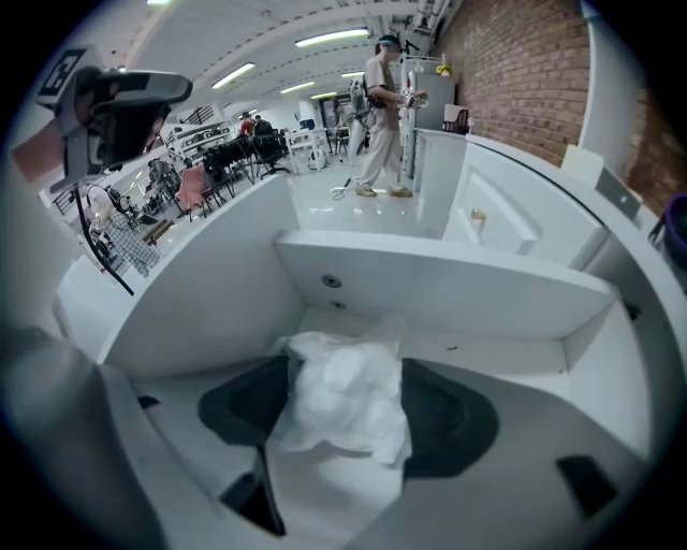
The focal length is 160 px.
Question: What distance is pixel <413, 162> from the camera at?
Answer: About 1944 mm.

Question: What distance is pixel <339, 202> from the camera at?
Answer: About 1727 mm.

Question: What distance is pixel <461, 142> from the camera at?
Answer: About 752 mm.

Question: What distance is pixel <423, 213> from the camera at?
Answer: About 1218 mm.

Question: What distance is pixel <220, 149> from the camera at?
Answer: About 1266 mm.

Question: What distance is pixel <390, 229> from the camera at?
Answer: About 1284 mm.

